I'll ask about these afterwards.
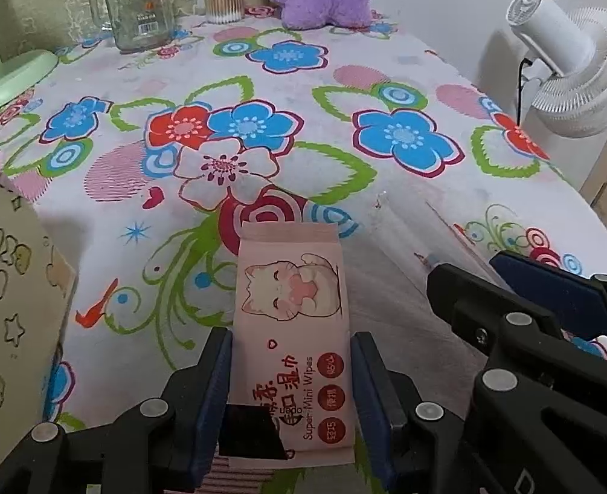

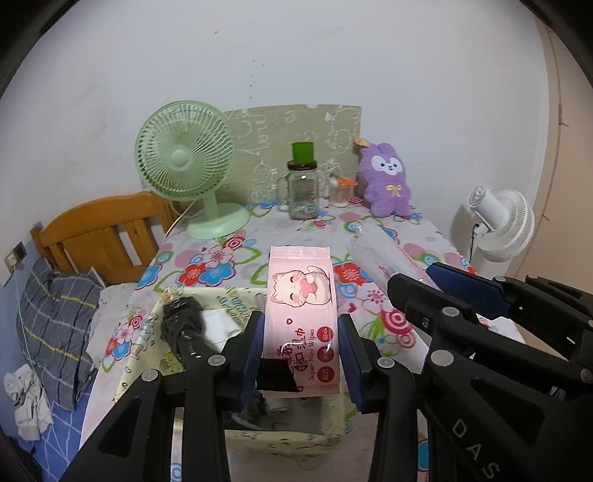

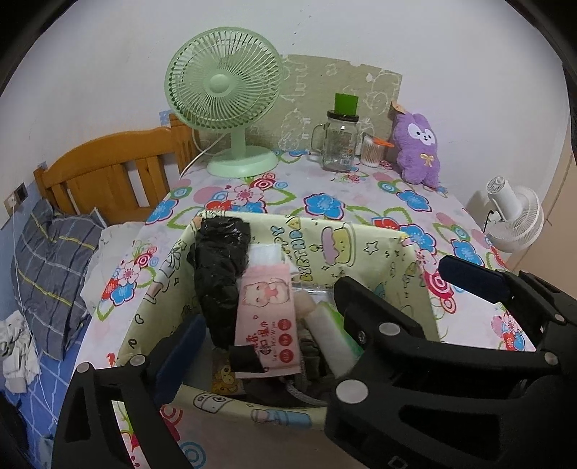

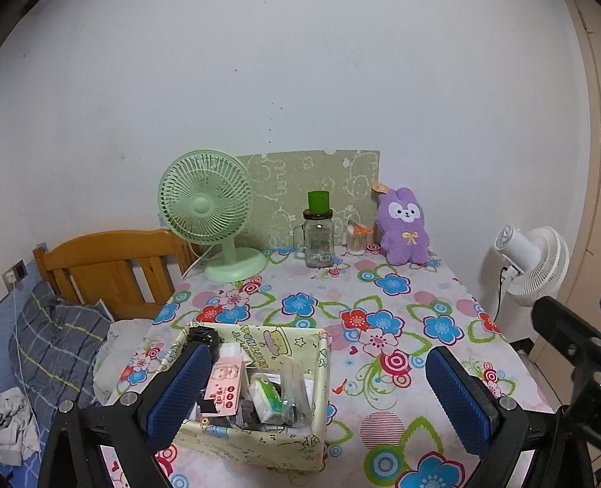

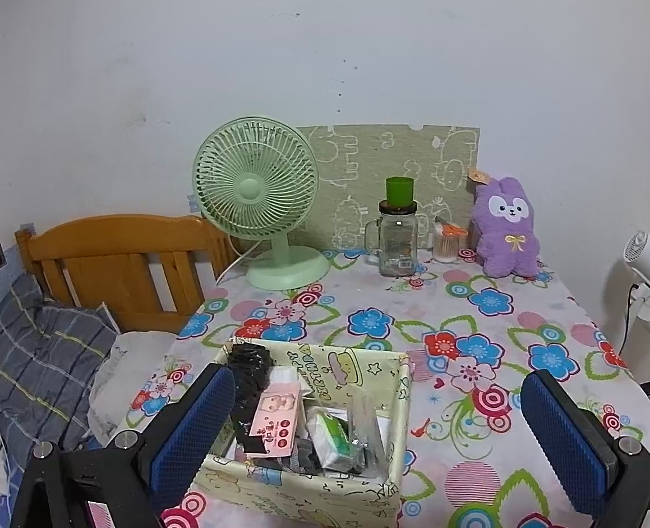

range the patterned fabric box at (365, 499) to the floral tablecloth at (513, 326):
0.400 m
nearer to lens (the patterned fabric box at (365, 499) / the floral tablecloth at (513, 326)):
The patterned fabric box
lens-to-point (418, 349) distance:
0.472 m
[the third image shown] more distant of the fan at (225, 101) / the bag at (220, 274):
The fan
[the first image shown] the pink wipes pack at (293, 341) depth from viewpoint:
0.121 m
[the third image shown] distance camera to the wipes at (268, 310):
0.149 m
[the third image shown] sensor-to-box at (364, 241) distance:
0.191 m
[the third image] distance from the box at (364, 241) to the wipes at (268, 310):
0.104 m
